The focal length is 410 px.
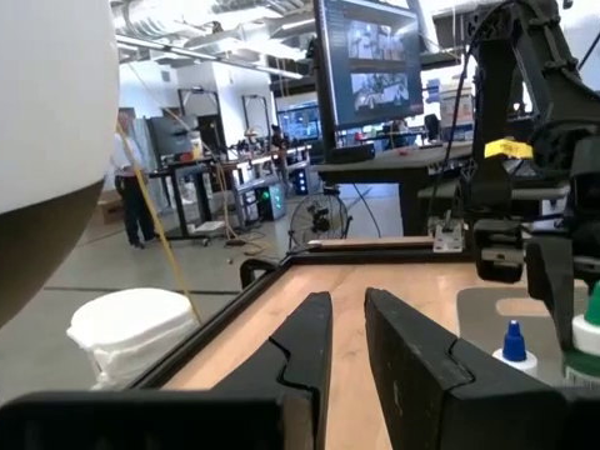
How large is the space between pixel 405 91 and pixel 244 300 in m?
1.212

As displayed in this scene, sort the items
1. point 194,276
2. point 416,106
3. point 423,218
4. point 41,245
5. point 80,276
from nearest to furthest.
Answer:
point 41,245
point 423,218
point 416,106
point 194,276
point 80,276

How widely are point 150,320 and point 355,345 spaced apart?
88.0cm

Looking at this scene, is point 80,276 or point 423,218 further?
point 80,276

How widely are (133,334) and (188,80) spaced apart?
4.520 metres

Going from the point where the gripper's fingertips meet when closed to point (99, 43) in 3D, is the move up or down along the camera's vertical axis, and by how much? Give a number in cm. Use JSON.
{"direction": "up", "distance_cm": 6.9}

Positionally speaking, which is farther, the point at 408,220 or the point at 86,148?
the point at 408,220

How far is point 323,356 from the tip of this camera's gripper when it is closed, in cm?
4.0

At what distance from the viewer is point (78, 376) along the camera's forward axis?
6.687 ft

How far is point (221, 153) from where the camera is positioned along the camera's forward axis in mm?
4539

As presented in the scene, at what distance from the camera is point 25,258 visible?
9.7 centimetres

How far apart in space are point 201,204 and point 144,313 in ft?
11.347

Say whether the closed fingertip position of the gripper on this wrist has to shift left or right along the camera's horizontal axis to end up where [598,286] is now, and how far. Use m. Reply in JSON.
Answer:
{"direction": "right", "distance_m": 0.160}

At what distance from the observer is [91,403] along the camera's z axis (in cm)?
3.6

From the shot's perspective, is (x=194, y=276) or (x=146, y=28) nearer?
(x=194, y=276)

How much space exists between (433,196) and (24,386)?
2170 millimetres

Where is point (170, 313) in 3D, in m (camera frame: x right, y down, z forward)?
(-0.391, 0.267, 1.229)

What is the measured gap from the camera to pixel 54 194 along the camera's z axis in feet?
0.317

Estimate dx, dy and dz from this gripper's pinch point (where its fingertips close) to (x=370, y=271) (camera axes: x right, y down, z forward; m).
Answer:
(0.113, 0.063, 0.607)

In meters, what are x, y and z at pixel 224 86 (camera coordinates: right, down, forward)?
(-0.939, -1.716, 5.062)

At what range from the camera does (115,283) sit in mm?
3402

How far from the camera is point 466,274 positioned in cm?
64.3

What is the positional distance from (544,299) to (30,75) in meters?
0.315

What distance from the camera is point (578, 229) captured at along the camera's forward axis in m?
0.281

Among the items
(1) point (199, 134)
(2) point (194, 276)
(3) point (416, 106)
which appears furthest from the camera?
(1) point (199, 134)

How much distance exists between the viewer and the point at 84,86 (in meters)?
0.104

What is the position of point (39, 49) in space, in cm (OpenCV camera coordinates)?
(-5.7, -3.9, 8.9)
